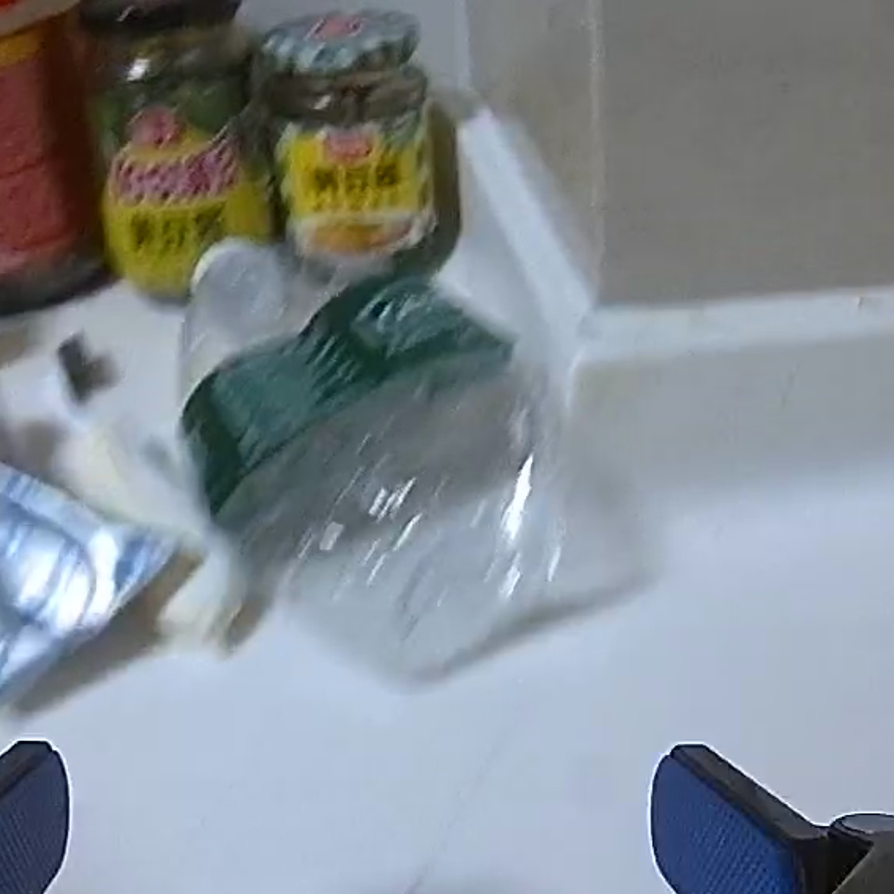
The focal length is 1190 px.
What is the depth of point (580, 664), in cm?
27.9
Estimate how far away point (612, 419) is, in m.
0.304
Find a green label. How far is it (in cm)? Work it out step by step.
Location: (383, 332)
Opposite edges: (193, 457), (461, 308)
Span in pixels = √((461 − 193)² + (457 − 308)²) = 307 px
Real span ≈ 8.3 cm
Distance from the camera = focal length × real span / span in pixels = 1190 × 8.3 / 307 = 32.2 cm
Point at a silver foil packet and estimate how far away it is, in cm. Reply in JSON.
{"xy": [32, 574], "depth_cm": 30.5}
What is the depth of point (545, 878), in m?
0.229
